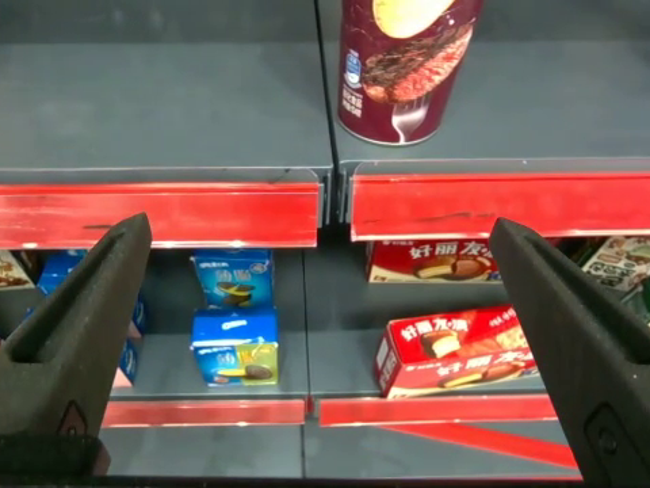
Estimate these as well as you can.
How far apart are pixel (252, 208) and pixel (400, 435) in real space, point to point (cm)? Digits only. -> 73.0
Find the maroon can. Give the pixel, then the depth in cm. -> (404, 61), 23.1 centimeters
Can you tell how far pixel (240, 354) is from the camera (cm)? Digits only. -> 49.2
